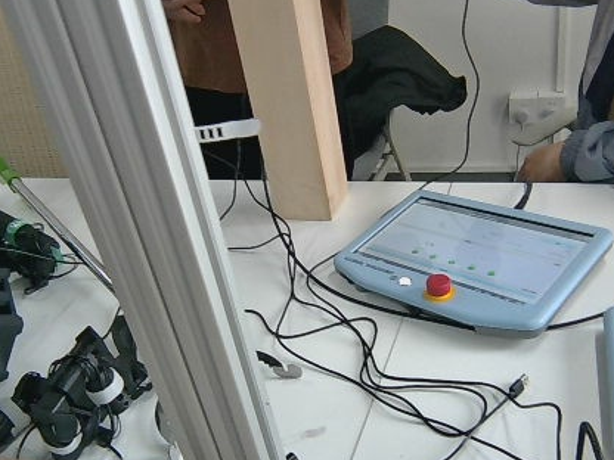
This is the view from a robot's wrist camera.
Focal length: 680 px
Input: what depth is the surface at (319, 370) at
Measure in inches.
Output: 30.6
Input: Are the camera and the surface at (545, 78) separated by more than 100 inches?
Output: No.
Input: Between the surface at (555, 187) and the surface at (566, 398), which is nearer the lens?
Output: surface at (566, 398)
Input: How far from the camera would you say the surface at (335, 185) is? Measure in inches.
Output: 42.0
Input: Find the real distance, not the image one, between the surface at (545, 78) and the surface at (335, 185). Measure in inches.
Output: 54.9
